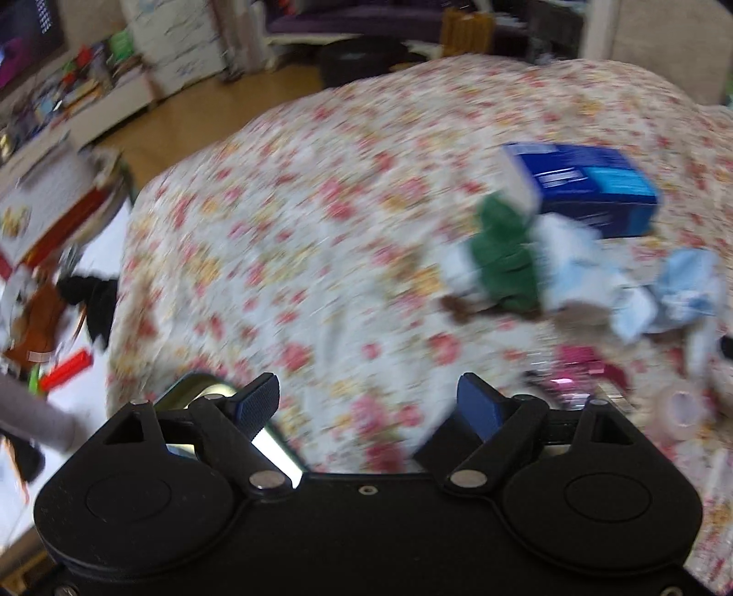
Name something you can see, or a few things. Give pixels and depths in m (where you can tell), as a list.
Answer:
- pink packet (582, 366): 0.187 m
- gold tin tray (202, 389)
- green plush (504, 257): 0.211 m
- white desk (85, 388): 0.321 m
- grey tumbler (32, 417)
- black plush (91, 298): 0.374 m

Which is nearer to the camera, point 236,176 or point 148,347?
point 148,347

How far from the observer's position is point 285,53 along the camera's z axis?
1712 millimetres

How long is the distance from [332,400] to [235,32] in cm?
241.6

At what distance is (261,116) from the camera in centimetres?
47.7

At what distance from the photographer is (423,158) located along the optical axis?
1.176 ft

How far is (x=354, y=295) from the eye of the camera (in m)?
0.269

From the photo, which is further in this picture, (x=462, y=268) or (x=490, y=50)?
(x=490, y=50)

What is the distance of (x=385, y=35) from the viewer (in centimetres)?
113.9

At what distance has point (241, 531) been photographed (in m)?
0.046

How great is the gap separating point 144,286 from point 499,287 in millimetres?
374

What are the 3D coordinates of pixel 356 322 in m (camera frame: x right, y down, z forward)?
(-0.011, 0.017, 0.258)

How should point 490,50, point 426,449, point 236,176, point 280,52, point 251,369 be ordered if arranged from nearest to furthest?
point 426,449 < point 251,369 < point 236,176 < point 490,50 < point 280,52

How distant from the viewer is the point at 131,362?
277 millimetres

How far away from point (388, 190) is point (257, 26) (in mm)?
2061

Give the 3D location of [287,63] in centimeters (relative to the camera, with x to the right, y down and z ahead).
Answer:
(-53.6, -151.1, 177.4)

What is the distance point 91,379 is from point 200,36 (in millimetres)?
2430

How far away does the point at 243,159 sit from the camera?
1.354 feet
